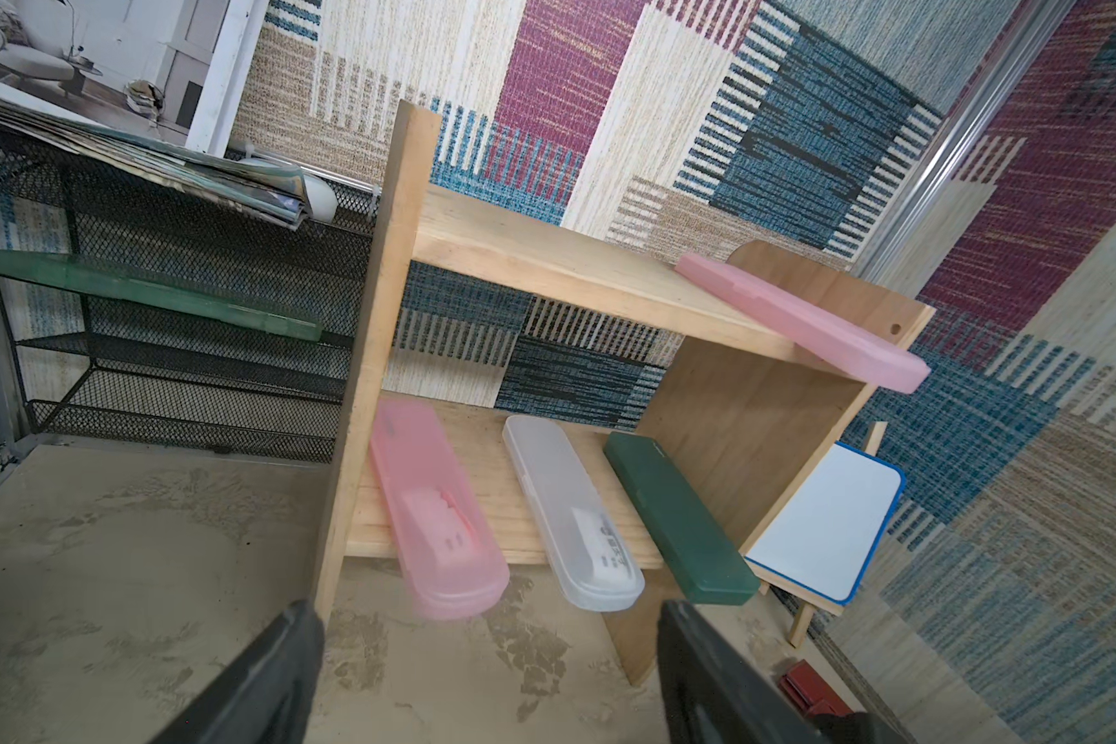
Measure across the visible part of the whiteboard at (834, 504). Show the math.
Physical span ≈ 20.3 cm
Edges: (796, 582), (861, 452)
Span in the image = √((861 - 796)² + (582 - 452)²) = 145 px
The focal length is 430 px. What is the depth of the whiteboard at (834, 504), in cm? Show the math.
Depth = focal length · physical span / span in the image = 430 · 20.3 / 145 = 60.2 cm
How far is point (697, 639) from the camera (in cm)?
8.2
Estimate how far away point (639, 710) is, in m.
0.50
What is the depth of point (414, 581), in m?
0.28
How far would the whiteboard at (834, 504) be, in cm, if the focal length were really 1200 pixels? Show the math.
Depth = focal length · physical span / span in the image = 1200 · 20.3 / 145 = 168.0 cm
